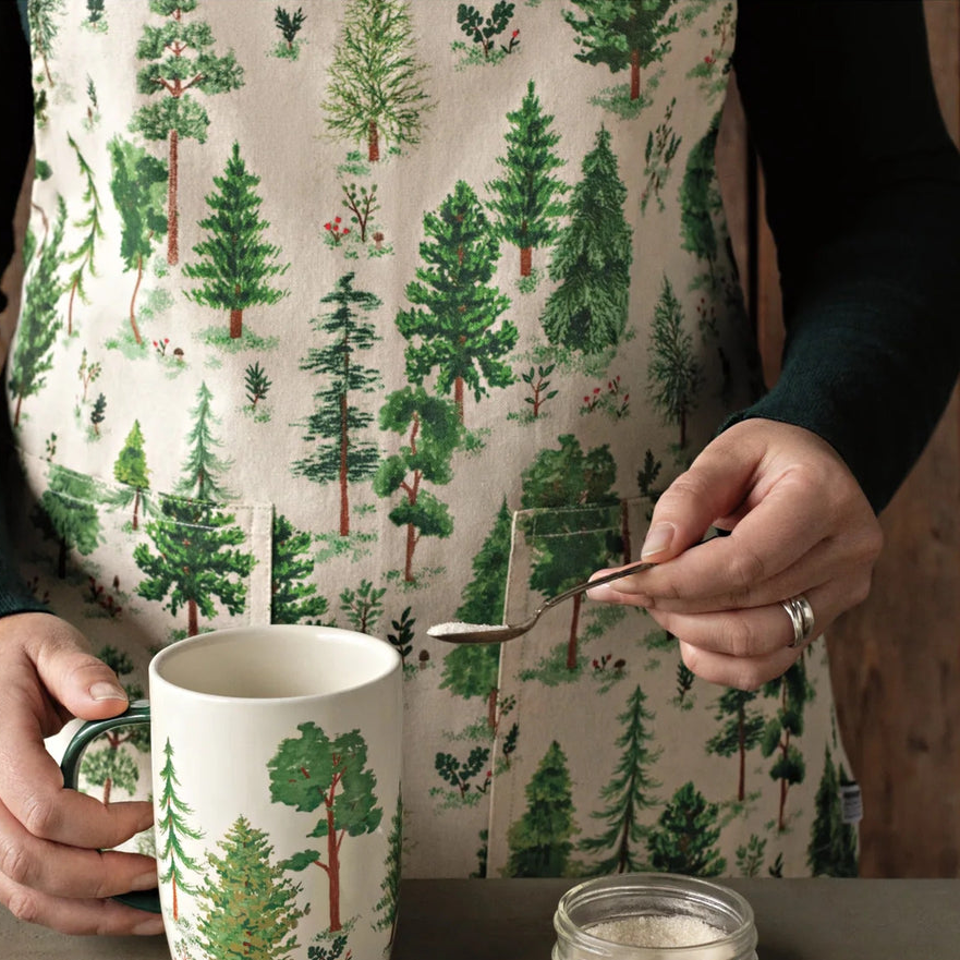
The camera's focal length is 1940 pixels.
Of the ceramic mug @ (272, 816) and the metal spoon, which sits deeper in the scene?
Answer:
metal spoon
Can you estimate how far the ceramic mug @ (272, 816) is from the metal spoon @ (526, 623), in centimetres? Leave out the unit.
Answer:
16.5
